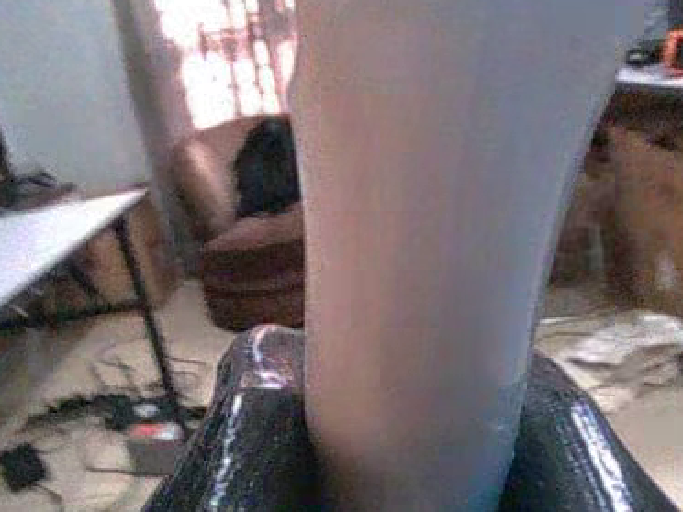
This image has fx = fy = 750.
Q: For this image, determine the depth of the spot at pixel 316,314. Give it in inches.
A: It's 2.6 in away.
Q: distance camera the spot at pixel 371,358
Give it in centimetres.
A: It's 6.2 cm away.
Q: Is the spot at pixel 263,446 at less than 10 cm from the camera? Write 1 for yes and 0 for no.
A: 1
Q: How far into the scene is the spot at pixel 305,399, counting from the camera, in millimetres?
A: Roughly 73 mm.
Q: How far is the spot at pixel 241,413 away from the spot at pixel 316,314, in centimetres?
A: approx 1.5 cm
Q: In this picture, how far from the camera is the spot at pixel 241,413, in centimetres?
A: Looks like 7.4 cm.
